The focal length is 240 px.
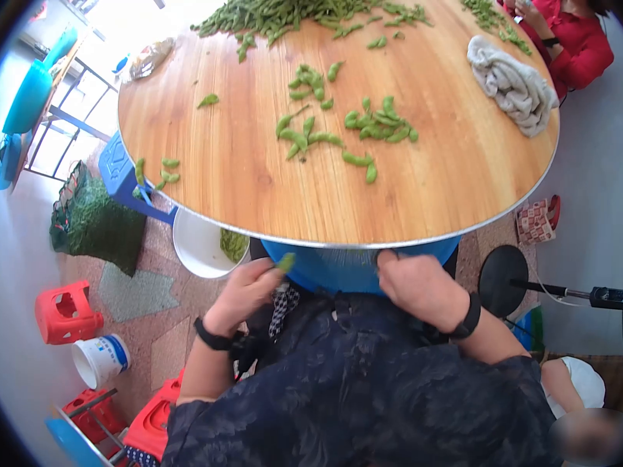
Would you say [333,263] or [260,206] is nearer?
[260,206]

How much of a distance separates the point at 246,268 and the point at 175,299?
1038mm

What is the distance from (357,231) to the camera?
0.29 m

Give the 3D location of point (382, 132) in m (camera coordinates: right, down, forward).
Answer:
(0.093, -0.135, 0.289)

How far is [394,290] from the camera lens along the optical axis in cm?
28.4

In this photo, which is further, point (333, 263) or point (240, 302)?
point (333, 263)

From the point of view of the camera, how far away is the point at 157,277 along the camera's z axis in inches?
43.99

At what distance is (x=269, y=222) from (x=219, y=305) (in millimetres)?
132

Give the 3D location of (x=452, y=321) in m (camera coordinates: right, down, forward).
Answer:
(0.173, 0.108, 0.243)

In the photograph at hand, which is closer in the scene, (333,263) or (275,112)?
(275,112)

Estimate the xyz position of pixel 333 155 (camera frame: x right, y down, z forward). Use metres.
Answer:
(0.028, -0.102, 0.298)

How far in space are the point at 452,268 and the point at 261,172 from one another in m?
1.03

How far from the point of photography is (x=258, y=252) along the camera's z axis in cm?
55.9

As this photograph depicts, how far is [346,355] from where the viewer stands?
21.9cm

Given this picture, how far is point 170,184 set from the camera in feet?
1.04

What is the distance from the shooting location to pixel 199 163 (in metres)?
0.31

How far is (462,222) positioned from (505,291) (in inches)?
39.65

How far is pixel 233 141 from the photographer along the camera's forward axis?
0.31m

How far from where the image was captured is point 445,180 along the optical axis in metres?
0.28

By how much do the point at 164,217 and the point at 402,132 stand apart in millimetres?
1029

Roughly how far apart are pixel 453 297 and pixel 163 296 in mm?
1331
